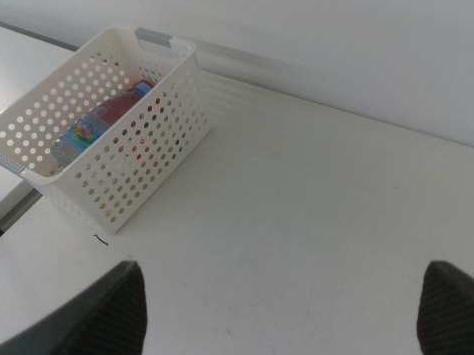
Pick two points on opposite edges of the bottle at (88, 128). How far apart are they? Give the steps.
Actual size ~ 16.4 cm
Edges: (55, 158), (142, 80)
Apparent size = sqrt((142 - 55)**2 + (158 - 80)**2) = 117 px
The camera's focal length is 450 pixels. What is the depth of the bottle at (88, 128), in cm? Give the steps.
Depth = focal length * actual size / apparent size = 450 * 16.4 / 117 = 63.1 cm
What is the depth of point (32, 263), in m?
0.606
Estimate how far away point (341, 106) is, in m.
0.688
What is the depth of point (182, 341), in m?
0.500
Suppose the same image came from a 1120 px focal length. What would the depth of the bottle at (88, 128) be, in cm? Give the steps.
Depth = focal length * actual size / apparent size = 1120 * 16.4 / 117 = 157.0 cm
